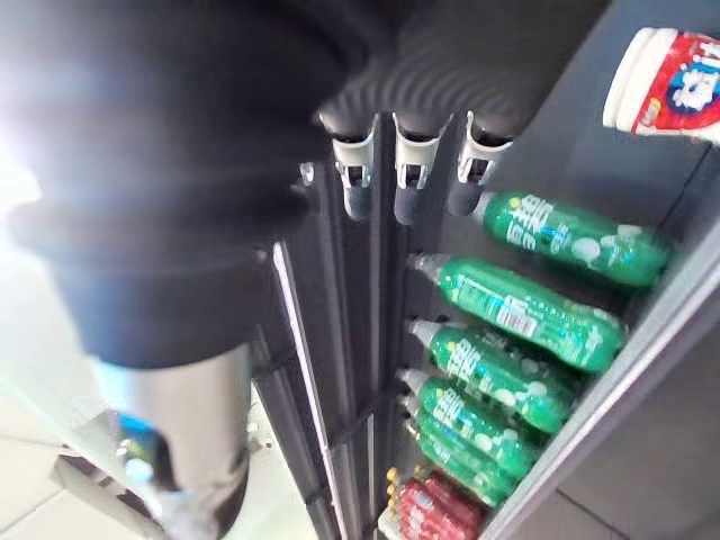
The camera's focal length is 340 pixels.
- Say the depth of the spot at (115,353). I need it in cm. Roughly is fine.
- 6 centimetres
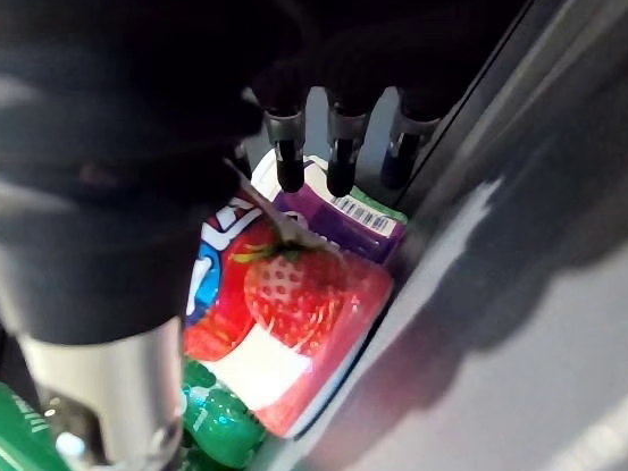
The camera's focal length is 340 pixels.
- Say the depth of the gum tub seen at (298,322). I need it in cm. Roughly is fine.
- 12 centimetres
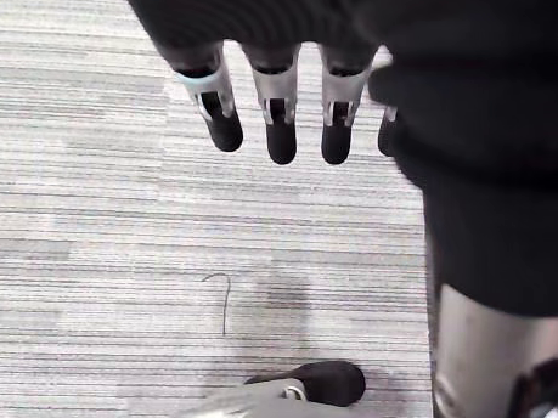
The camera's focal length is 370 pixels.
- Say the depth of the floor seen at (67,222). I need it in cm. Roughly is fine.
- 63 centimetres
